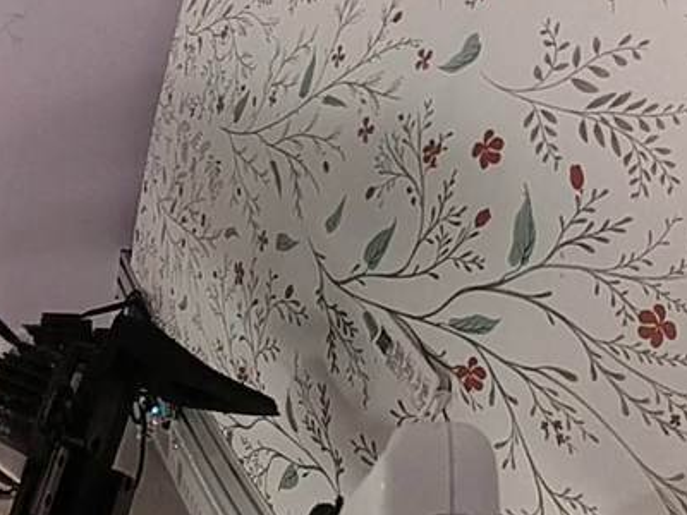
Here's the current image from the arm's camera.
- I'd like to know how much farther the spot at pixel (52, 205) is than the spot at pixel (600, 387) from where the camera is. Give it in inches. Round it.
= 21
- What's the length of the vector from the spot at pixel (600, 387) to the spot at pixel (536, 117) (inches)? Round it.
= 4
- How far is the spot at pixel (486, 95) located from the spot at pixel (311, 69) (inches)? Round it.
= 6
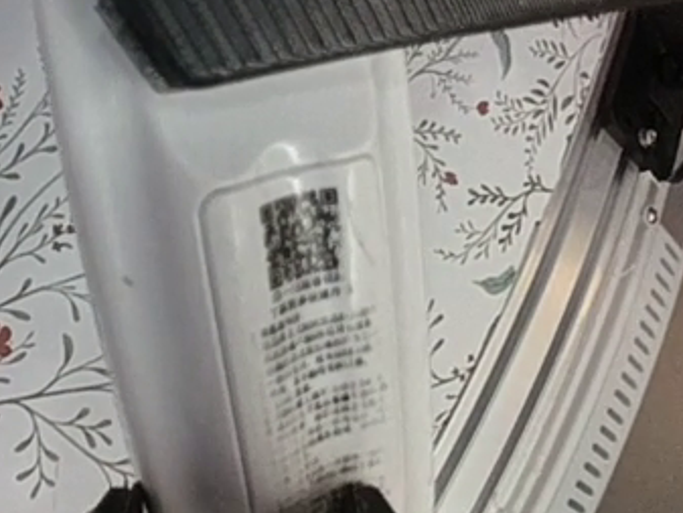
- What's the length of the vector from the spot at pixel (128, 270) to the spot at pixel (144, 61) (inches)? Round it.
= 1
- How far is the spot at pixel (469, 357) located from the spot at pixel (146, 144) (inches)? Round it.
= 11
